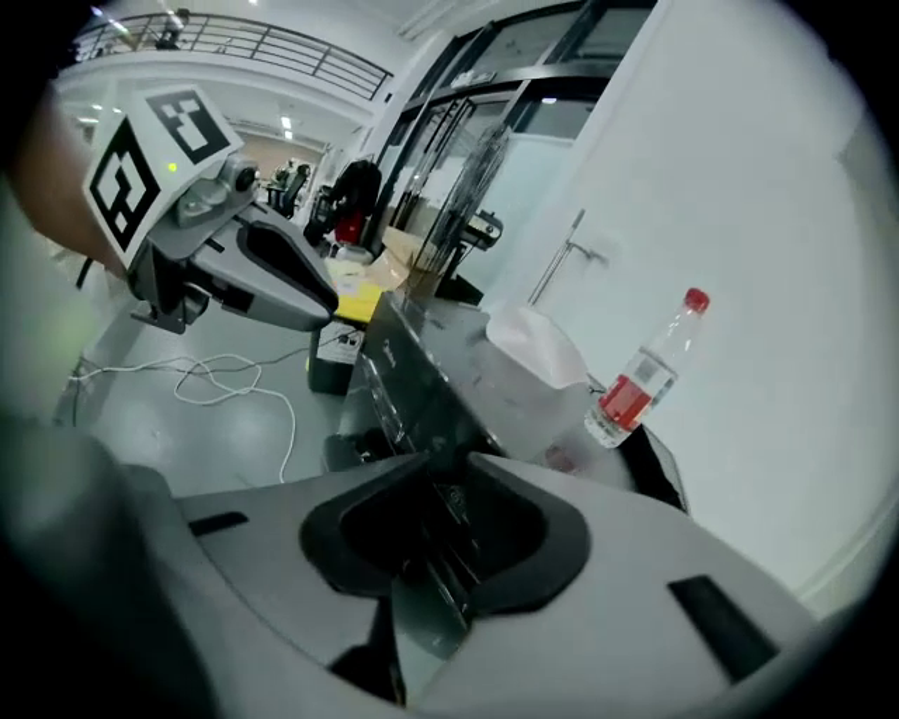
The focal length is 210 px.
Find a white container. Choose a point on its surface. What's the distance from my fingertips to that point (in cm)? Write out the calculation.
Where the fingertips would meet: at (437, 453), depth ≈ 10.7 cm
White container: at (541, 346), depth ≈ 31.7 cm
Forward = object depth − fingertip depth = 31.7 − 10.7 = 21.0 cm
Right of the fingertips ≈ 14.8 cm
Down from the fingertips ≈ -6.4 cm
Straight-line distance = √(forward² + right² + down²) = √(21.0² + 14.8² + (-6.4)²) = 26.5 cm
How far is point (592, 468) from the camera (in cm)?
19.0
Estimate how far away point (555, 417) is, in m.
0.241
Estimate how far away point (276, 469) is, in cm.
65.5
